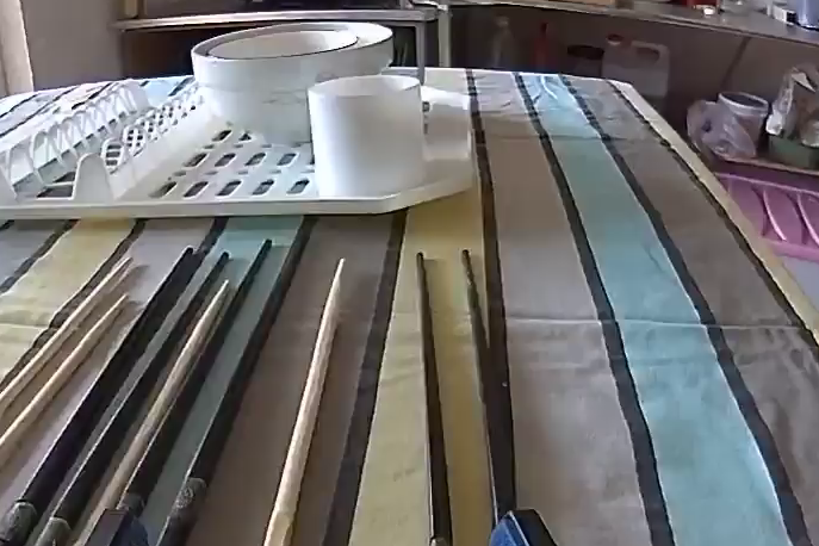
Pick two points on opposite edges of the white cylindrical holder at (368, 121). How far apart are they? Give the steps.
Actual span ≈ 6.4 cm
Edges: (312, 141), (424, 130)
Span in the image = √((424 − 312)² + (141 − 130)²) = 113 px
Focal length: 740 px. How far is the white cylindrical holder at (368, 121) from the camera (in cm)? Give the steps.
Distance = focal length × actual span ÷ span in the image = 740 × 6.4 ÷ 113 = 41.9 cm
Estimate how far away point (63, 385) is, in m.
0.288
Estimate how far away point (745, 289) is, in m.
0.324
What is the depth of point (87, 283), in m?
0.368
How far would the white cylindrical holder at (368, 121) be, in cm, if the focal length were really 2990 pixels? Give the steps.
Distance = focal length × actual span ÷ span in the image = 2990 × 6.4 ÷ 113 = 169.3 cm
